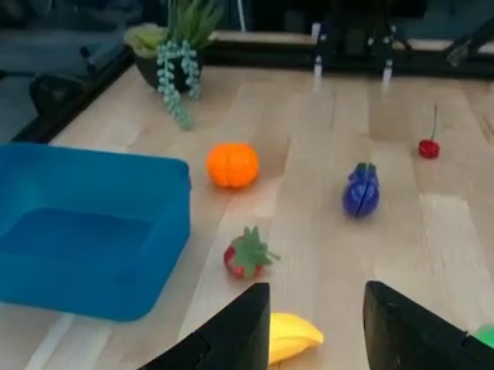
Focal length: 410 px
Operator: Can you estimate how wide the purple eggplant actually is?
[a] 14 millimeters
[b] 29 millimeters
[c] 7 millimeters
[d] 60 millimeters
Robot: [b] 29 millimeters
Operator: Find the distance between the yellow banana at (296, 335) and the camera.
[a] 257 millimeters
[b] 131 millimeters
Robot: [a] 257 millimeters
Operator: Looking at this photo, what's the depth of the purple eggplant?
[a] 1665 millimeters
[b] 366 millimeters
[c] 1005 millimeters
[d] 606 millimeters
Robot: [b] 366 millimeters
